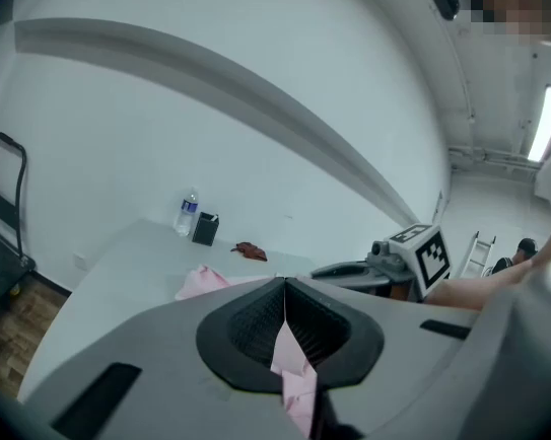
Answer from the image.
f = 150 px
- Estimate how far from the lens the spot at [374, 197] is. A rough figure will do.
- Roughly 115 cm from the viewpoint.
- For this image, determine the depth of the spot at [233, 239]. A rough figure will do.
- Somewhere near 79 cm.
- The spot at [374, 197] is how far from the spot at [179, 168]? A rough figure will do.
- Best guess: 139 cm.
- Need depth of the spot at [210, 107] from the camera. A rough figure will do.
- 54 cm, roughly.
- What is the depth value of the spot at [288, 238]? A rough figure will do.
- Maybe 92 cm.
